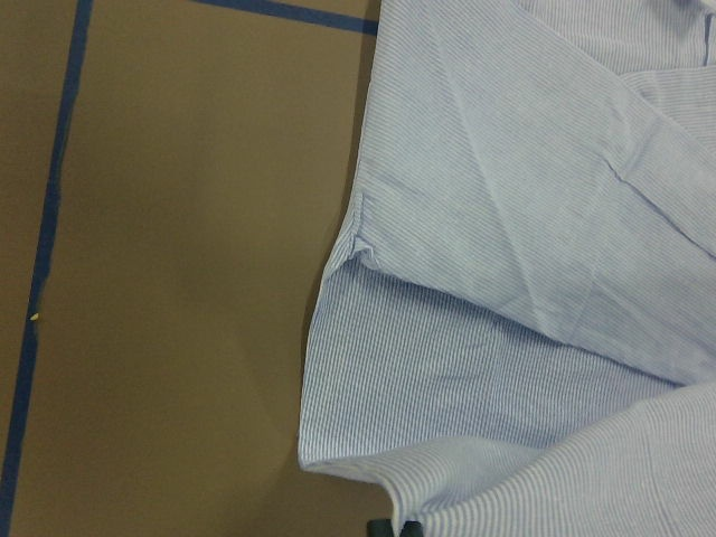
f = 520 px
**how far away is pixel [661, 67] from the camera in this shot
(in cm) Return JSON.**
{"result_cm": 37.5}

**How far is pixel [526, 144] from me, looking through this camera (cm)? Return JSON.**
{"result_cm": 36.3}

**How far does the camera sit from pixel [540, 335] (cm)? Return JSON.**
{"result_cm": 36.2}

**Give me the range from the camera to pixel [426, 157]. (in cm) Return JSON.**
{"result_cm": 35.5}

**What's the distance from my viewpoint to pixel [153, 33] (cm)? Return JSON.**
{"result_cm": 34.0}

